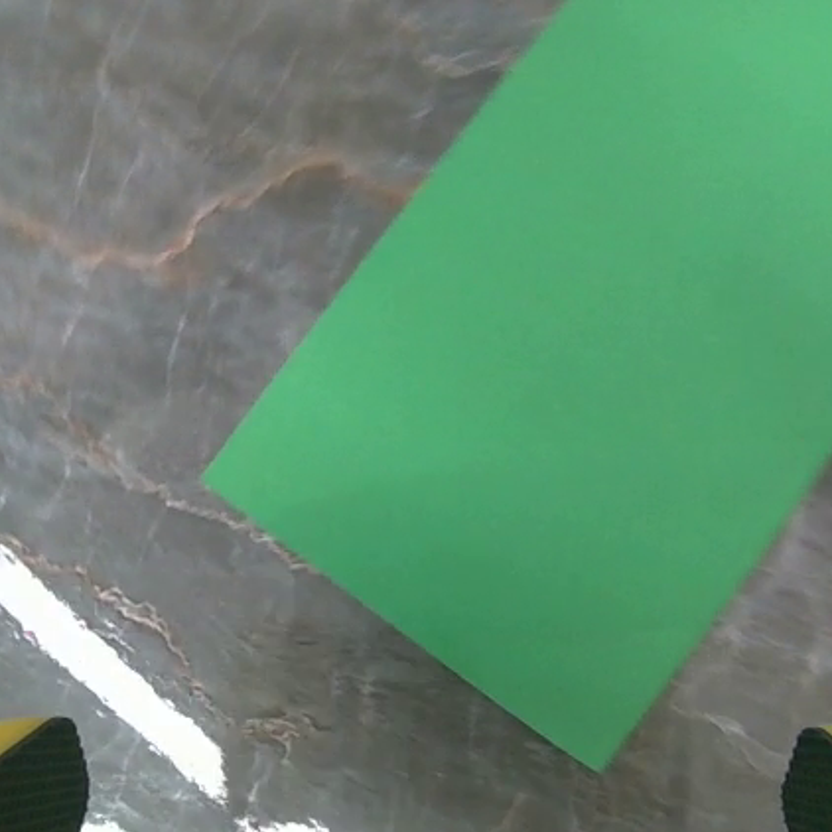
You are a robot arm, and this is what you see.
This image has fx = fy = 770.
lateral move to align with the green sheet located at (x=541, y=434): 0.8 inches right
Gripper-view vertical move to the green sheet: Up
